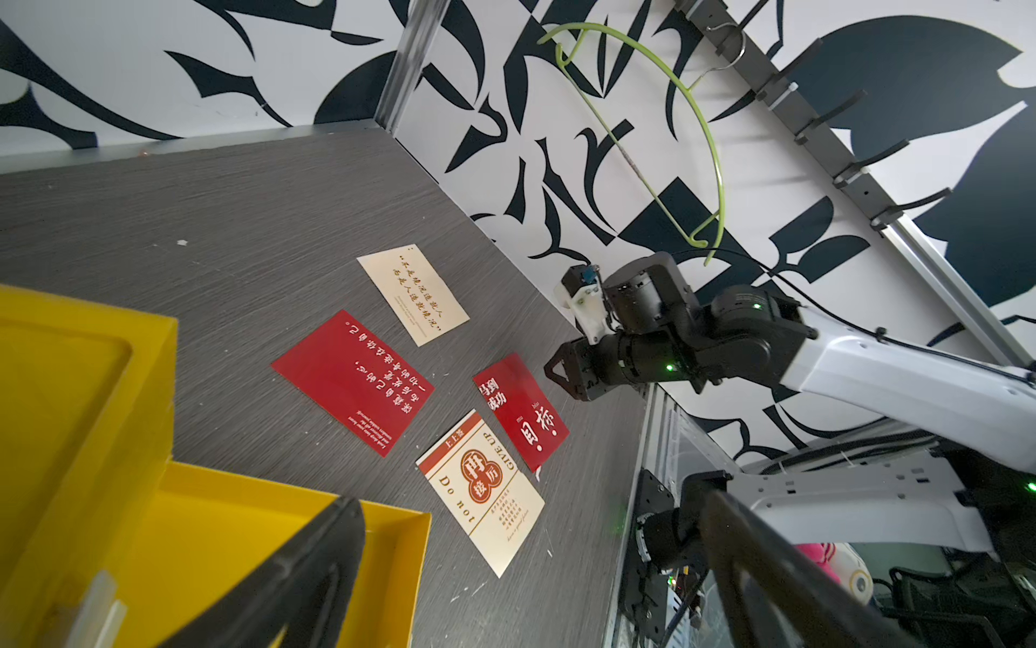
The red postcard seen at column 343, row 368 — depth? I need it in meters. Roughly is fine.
approx. 0.40 m
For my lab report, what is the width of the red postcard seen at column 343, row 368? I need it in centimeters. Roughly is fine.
approx. 10 cm
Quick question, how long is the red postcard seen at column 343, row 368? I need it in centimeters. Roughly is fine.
approx. 14 cm
